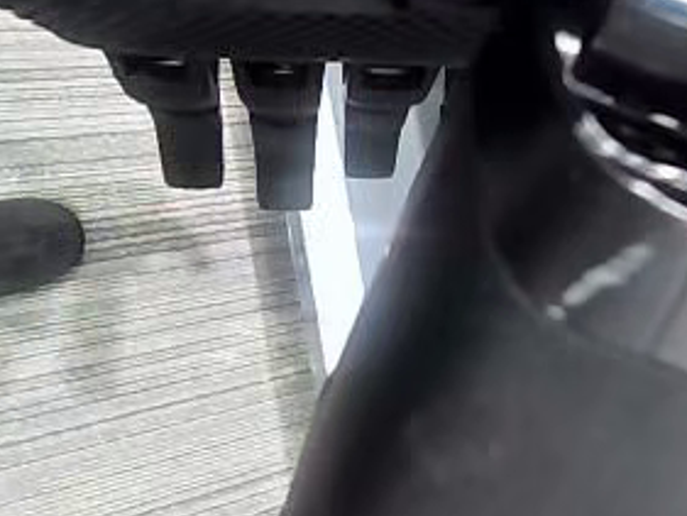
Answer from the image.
[request] What's the distance to point (358, 512) from the camera position?
A) 4cm B) 8cm C) 15cm
[reply] B)
[request] Which is farther out, point (507, 350) or point (196, 507)?
A) point (196, 507) B) point (507, 350)
[reply] A)
[request] Point (482, 355) or point (165, 235), which one's closer?
A) point (165, 235) B) point (482, 355)
[reply] B)
[request] Let me know the depth of point (135, 231).
A) 107cm B) 61cm
[reply] B)
[request] Camera distance of point (333, 11)?
A) 4cm B) 3cm C) 7cm
[reply] C)
